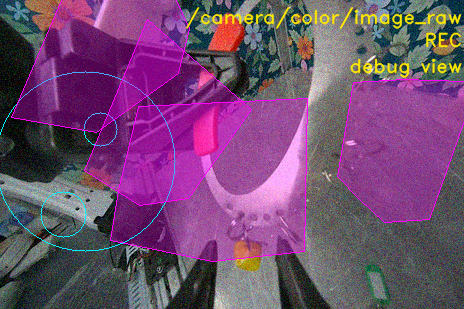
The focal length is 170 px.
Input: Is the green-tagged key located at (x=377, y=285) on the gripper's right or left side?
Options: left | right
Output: right
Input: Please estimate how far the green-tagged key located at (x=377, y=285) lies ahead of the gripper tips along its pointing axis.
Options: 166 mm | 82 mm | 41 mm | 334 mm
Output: 82 mm
